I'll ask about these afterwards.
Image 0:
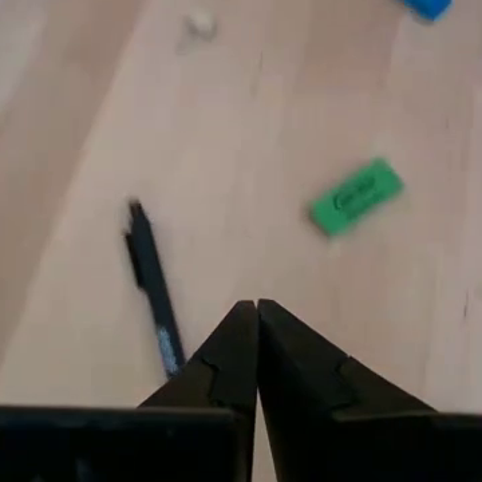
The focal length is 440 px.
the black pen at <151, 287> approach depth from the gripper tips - 0.090 m
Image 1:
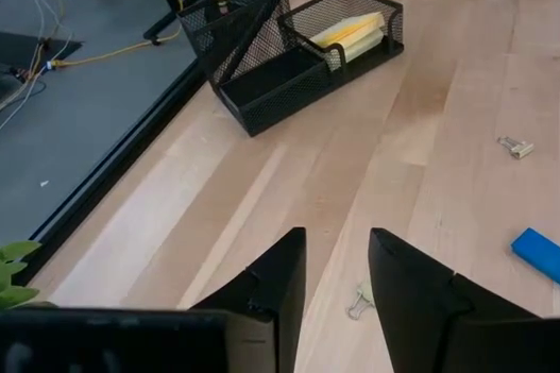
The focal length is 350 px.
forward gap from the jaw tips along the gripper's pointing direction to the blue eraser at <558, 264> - 0.089 m
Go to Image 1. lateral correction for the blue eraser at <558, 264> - Right
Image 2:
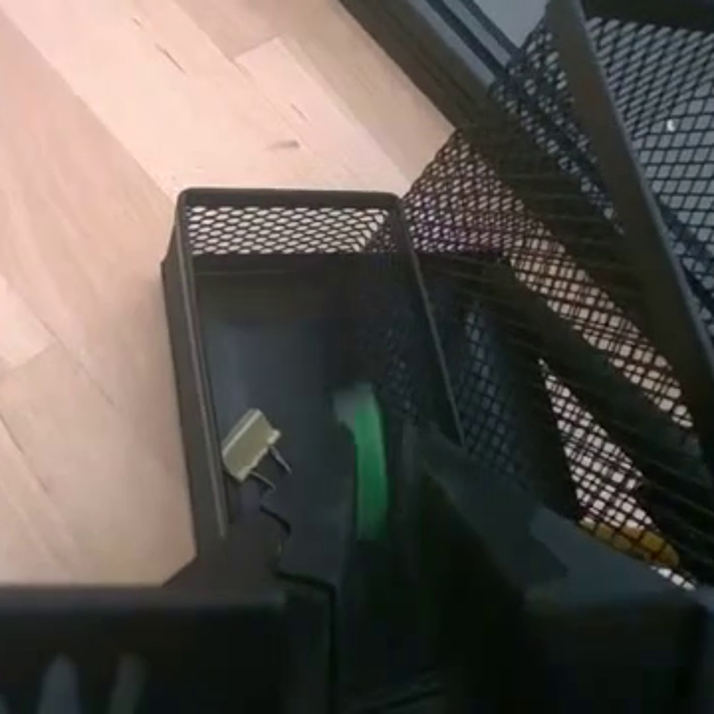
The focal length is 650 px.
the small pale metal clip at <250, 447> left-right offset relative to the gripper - Left 0.027 m
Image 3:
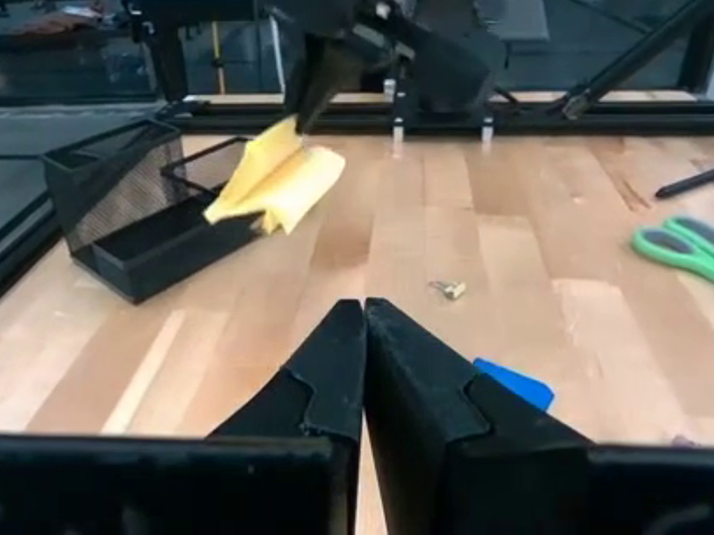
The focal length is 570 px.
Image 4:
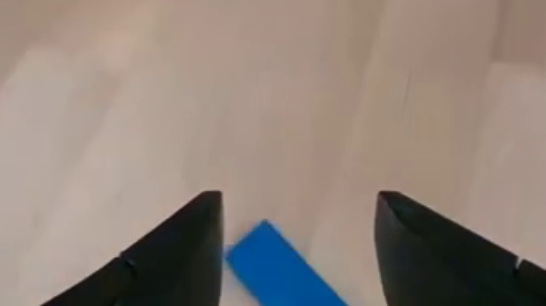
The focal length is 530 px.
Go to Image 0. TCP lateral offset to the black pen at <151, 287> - Left 0.034 m
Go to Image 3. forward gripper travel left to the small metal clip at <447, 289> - 0.294 m
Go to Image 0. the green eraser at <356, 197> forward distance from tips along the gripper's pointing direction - 0.117 m
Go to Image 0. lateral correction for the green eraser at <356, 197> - Right
